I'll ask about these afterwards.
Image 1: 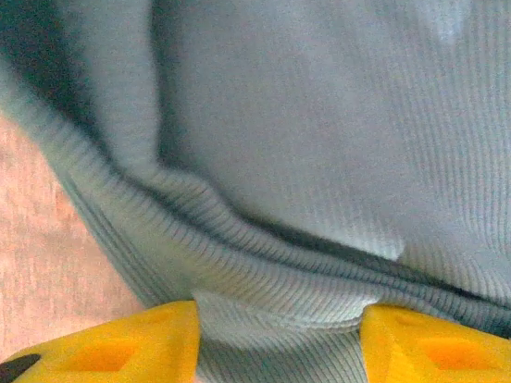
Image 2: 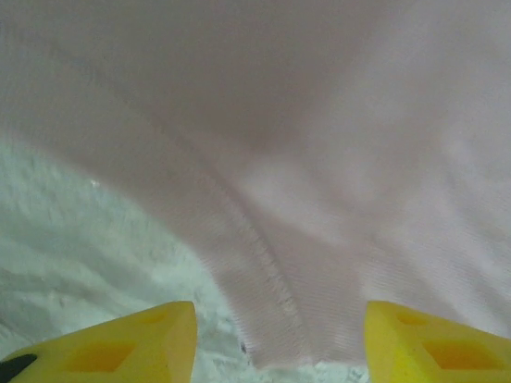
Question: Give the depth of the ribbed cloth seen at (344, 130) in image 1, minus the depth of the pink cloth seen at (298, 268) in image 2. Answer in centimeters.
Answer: -7.3

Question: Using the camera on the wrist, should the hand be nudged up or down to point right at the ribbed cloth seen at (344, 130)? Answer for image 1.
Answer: up

